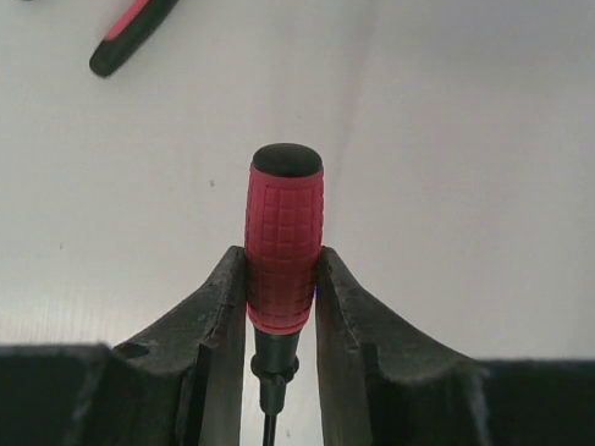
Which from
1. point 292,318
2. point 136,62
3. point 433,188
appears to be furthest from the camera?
point 433,188

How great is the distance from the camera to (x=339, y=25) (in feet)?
0.751

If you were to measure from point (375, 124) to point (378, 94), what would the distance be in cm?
1.5

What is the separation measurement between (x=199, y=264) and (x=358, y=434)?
202 mm

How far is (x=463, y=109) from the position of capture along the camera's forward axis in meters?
0.241

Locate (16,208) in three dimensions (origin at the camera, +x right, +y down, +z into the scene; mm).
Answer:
(-147, -8, 245)

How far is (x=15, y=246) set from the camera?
0.250 m

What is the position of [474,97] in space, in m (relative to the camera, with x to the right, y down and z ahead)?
(0.090, -0.064, 0.240)

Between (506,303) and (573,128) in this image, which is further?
(506,303)

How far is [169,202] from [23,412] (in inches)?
8.74

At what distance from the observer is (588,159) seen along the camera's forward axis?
24.9cm

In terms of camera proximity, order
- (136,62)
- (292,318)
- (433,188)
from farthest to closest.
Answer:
(433,188) → (136,62) → (292,318)

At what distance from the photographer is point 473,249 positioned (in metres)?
0.259

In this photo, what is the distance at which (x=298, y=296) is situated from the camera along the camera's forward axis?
0.446 feet

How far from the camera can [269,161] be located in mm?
122

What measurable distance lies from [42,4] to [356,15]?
152 mm

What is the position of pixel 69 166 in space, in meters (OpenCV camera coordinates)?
(-0.118, -0.029, 0.241)

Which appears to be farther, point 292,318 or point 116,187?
point 116,187

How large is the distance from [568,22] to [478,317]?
15.9cm

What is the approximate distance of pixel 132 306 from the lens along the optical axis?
0.260 m

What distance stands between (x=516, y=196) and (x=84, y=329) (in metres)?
0.244

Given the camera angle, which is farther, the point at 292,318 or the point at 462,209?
the point at 462,209

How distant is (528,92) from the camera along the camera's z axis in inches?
9.45
